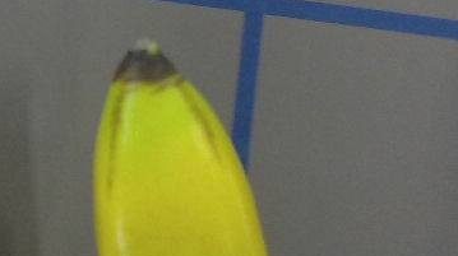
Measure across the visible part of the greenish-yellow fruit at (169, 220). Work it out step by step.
Actual size ≈ 3.3 cm
Endpoints: (97, 233), (255, 206)
Size in pixels = √((255 − 97)² + (233 − 206)²) = 160 px
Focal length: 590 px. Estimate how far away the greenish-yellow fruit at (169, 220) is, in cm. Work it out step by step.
Distance from the camera = focal length × actual size / size in pixels = 590 × 3.3 / 160 = 12.2 cm
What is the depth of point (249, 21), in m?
0.31
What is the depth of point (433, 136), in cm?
29.9
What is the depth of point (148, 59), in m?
0.12
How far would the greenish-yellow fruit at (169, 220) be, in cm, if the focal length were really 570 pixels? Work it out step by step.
Distance from the camera = focal length × actual size / size in pixels = 570 × 3.3 / 160 = 11.8 cm
